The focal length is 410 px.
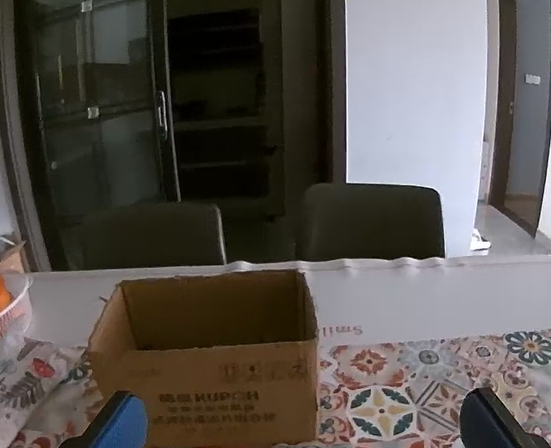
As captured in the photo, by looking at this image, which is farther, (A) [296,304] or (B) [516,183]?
(B) [516,183]

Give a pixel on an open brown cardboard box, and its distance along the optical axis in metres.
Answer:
(210, 367), 0.363 metres

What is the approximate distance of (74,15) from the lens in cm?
152.3

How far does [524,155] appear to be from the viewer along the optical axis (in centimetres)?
329.0

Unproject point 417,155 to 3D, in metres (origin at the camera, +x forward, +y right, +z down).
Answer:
(1.604, 0.582, -0.295)

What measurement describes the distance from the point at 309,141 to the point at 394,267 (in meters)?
1.112

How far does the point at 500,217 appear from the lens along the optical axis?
3.283 meters

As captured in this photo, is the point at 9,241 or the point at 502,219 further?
the point at 502,219

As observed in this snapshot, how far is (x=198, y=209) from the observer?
3.029 ft

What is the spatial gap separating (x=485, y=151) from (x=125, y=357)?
12.571ft

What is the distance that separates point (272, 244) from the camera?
2.044 metres

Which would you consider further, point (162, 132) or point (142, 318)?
point (162, 132)

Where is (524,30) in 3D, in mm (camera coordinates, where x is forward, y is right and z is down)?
(2925, 2210, -1877)

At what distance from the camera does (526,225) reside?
9.898ft

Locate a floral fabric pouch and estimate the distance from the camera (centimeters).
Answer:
(12, 393), 42.5 centimeters

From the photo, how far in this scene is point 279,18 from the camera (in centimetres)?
164.1

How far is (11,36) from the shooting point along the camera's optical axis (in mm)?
1490

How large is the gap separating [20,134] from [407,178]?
1.790 meters

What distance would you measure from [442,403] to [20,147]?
1.988 meters
